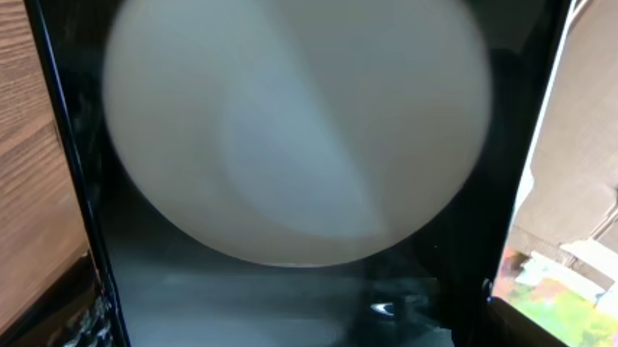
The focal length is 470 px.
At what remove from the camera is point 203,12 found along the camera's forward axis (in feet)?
0.206

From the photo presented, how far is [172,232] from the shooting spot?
7.9 centimetres

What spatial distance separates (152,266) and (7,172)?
0.224 meters

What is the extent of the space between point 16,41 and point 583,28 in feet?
2.879

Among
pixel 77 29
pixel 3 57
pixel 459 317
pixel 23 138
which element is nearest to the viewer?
pixel 77 29

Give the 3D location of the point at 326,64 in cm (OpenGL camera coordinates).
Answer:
(0.2, 1.6, -6.6)

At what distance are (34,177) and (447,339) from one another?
10.95 inches

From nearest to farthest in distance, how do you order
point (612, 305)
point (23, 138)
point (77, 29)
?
point (77, 29) → point (23, 138) → point (612, 305)

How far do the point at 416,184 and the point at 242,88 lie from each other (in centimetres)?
3.1

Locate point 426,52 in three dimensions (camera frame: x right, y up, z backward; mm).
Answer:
(16, 17, -65)

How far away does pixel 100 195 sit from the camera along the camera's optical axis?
0.249 ft

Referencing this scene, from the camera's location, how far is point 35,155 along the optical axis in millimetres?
275

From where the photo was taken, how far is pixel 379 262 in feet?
0.270

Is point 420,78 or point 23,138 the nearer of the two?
point 420,78

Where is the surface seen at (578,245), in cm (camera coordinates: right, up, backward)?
(57.4, -15.2, -101.5)

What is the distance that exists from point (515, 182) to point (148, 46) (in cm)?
5.9

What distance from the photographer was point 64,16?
6.3 centimetres

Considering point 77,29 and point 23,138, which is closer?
point 77,29

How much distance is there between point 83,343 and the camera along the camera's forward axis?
76 mm

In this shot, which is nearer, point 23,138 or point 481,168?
point 481,168

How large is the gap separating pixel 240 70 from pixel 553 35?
0.144ft

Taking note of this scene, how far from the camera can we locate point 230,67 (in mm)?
66

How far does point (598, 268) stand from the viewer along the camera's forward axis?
1032mm
